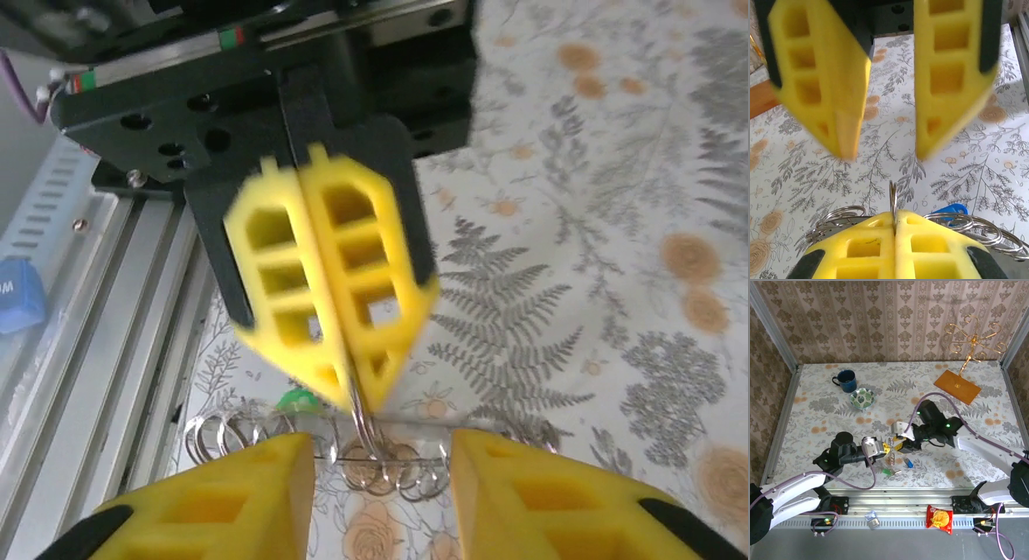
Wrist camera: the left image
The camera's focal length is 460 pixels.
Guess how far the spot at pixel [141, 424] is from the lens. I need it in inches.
Estimated at 10.4 inches.
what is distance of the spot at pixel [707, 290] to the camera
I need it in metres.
0.302 metres from the camera.
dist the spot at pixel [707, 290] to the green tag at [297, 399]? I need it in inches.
About 10.9 inches.
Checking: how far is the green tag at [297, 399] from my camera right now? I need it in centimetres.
The depth is 26.2 centimetres.
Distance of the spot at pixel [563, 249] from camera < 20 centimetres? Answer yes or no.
No
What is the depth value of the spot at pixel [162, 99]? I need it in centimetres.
The spot at pixel [162, 99] sits about 10.1 centimetres away.
